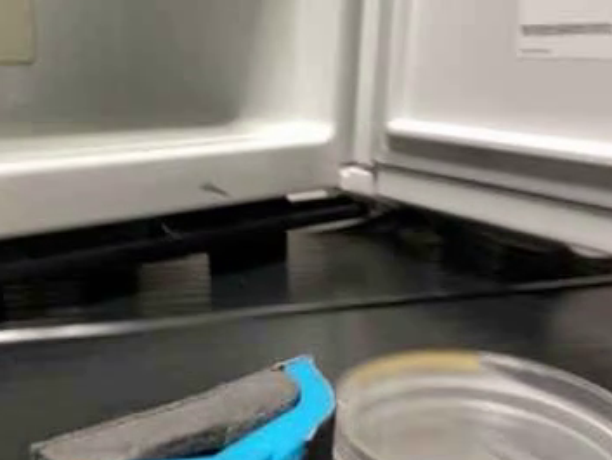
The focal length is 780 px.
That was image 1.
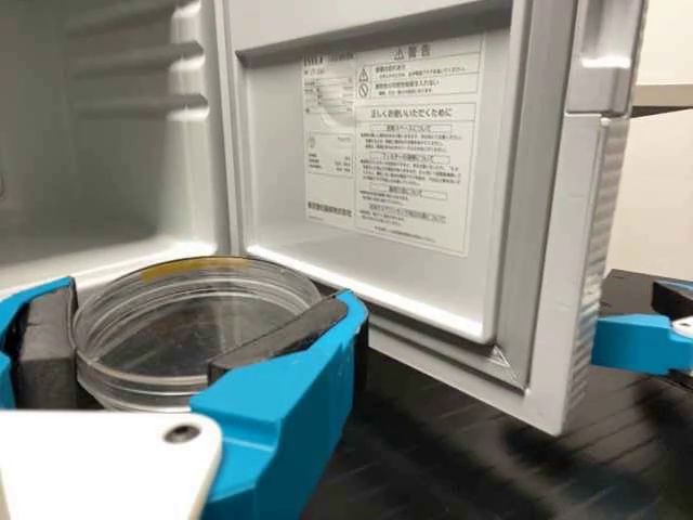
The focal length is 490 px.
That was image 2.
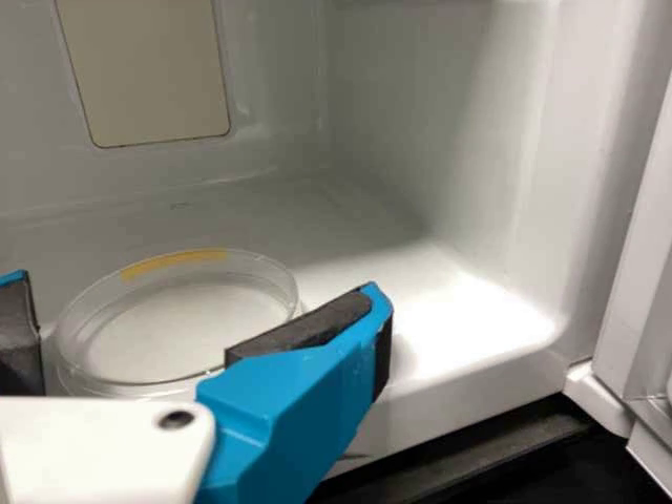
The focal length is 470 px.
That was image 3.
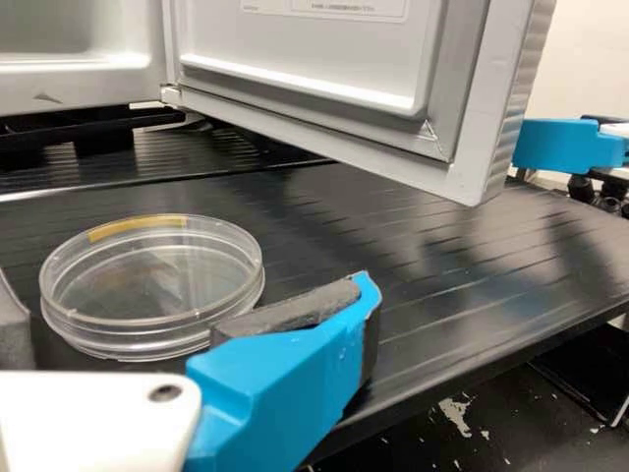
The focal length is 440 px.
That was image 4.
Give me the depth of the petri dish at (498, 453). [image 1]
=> Its depth is about 259 mm.
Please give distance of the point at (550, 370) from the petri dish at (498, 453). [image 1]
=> 46 mm or so.
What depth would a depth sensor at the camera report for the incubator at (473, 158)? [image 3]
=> That's 241 mm.
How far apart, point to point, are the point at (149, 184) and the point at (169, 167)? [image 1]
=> They're about 16 mm apart.
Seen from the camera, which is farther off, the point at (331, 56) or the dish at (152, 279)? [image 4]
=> Probably the point at (331, 56).
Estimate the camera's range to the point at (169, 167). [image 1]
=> Roughly 441 mm.
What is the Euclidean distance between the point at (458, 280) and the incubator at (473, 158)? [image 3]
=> That's roughly 66 mm.
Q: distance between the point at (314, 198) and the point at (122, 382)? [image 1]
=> Somewhere around 260 mm.
